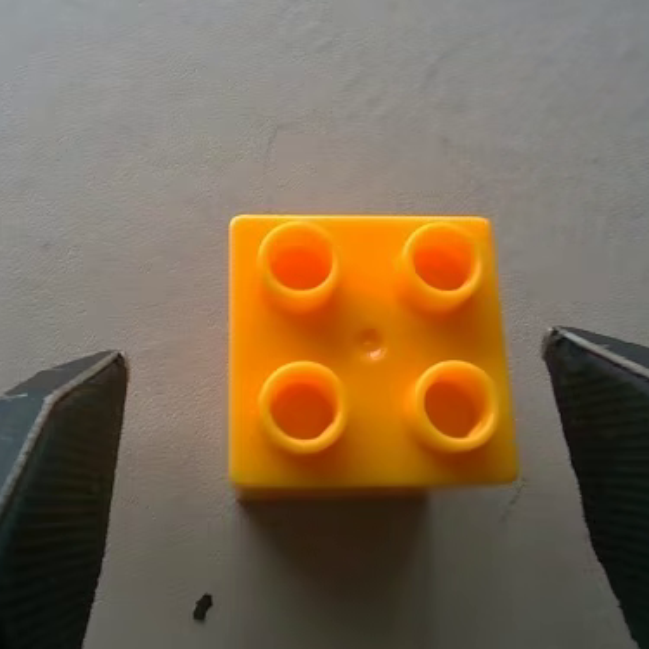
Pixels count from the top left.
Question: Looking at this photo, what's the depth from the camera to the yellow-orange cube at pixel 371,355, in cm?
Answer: 9.1 cm

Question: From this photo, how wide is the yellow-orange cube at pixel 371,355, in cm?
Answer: 3.7 cm

